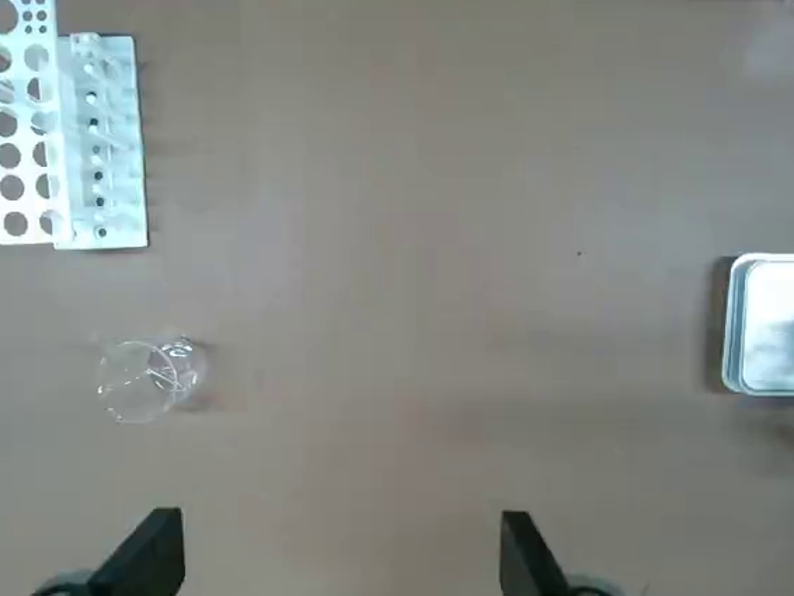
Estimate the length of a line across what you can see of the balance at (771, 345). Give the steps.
Real span ≈ 14.8 cm
Edges: (771, 254), (771, 396)
Apparent span = 396 − 254 = 142 px
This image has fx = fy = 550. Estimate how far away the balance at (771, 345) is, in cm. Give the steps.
Depth = focal length × real span / apparent span = 550 × 14.8 / 142 = 57.3 cm
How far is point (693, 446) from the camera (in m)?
0.61
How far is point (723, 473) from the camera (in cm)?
61.2
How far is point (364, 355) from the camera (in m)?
0.61
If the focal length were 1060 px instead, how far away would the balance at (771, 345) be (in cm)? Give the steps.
Depth = focal length × real span / apparent span = 1060 × 14.8 / 142 = 110.5 cm
